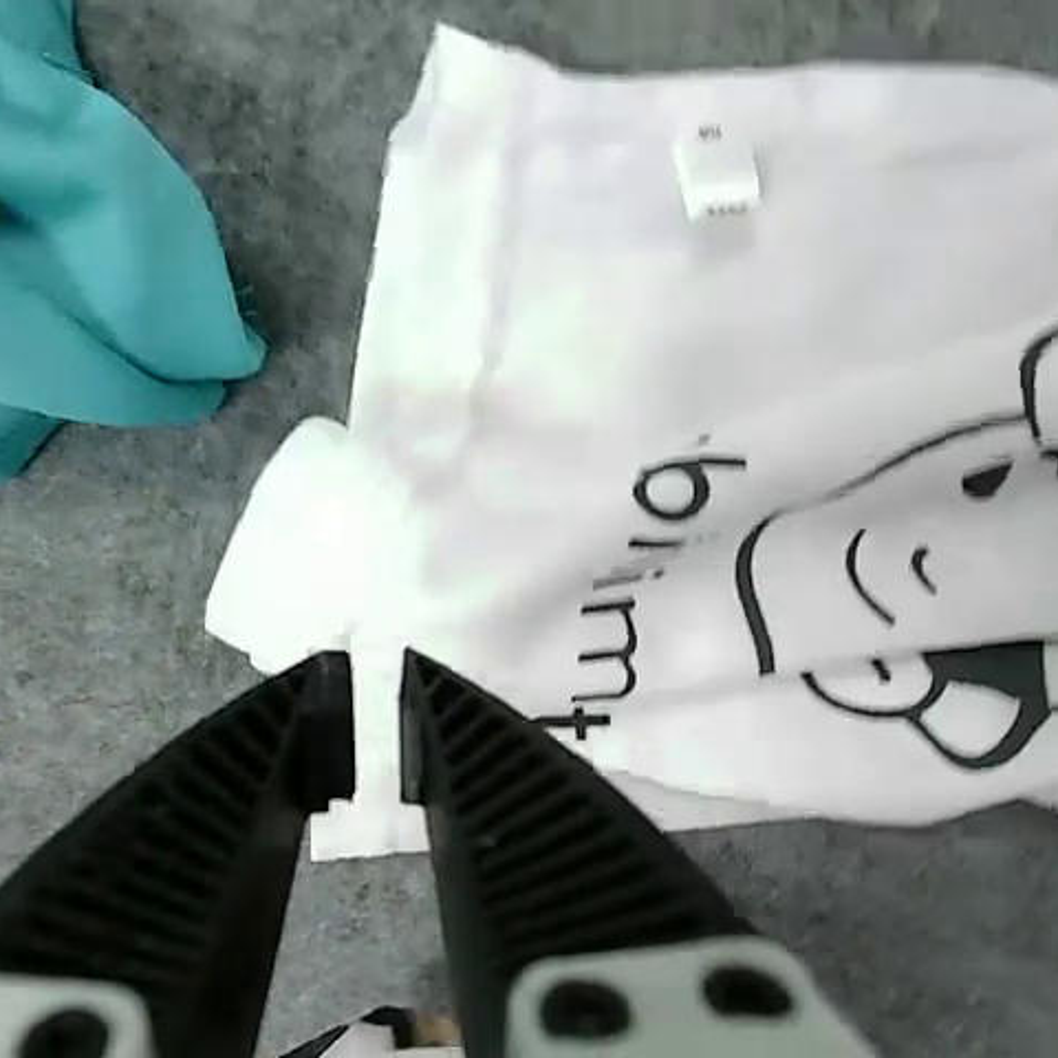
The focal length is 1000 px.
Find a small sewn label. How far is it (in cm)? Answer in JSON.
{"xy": [717, 175], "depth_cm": 20.8}
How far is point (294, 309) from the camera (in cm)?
21.9
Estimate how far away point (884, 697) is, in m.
0.220
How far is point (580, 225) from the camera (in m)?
0.213
